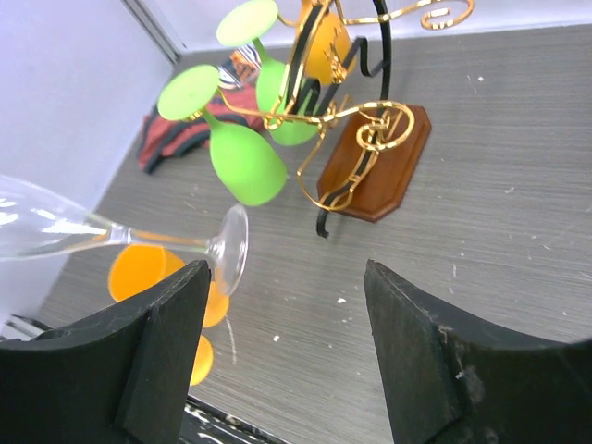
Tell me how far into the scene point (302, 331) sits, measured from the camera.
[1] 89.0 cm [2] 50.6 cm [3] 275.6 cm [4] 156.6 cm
[2] 50.6 cm

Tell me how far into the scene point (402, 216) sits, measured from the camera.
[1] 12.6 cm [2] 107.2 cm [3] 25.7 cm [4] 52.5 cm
[4] 52.5 cm

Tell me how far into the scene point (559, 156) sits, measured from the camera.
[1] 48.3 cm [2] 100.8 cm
[1] 48.3 cm

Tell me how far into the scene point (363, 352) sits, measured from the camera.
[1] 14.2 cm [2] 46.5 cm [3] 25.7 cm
[2] 46.5 cm

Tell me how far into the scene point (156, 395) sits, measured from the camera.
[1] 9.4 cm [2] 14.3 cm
[1] 9.4 cm

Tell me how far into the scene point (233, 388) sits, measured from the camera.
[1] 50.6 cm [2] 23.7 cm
[1] 50.6 cm

